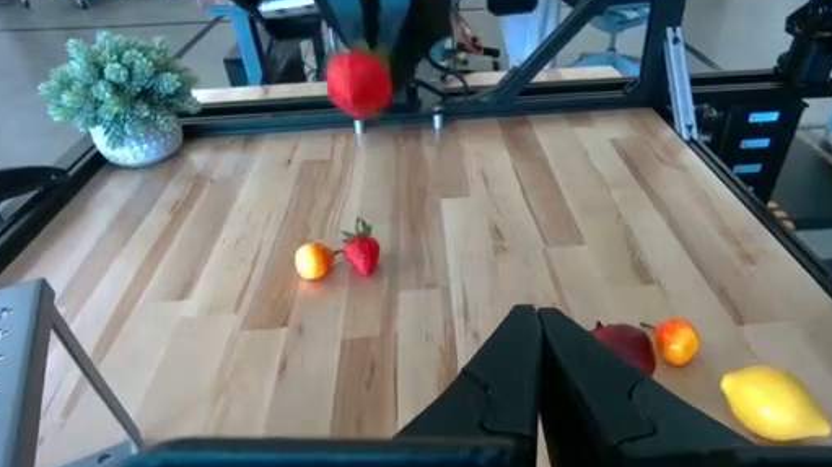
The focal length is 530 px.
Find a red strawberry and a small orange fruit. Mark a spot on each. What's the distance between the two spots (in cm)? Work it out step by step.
Red strawberry: pixel (362, 244), depth ≈ 46.5 cm
Small orange fruit: pixel (315, 257), depth ≈ 45.9 cm
Gap across the image ≈ 4.1 cm
Depth gap = 46.5 − 45.9 = 0.6 cm
Total distance = √(gap across the image² + depth gap²) = √(4.1² + 0.6²) = 4.1 cm
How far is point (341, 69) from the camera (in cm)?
25.1
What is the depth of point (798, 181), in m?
2.185
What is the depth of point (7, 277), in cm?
47.8
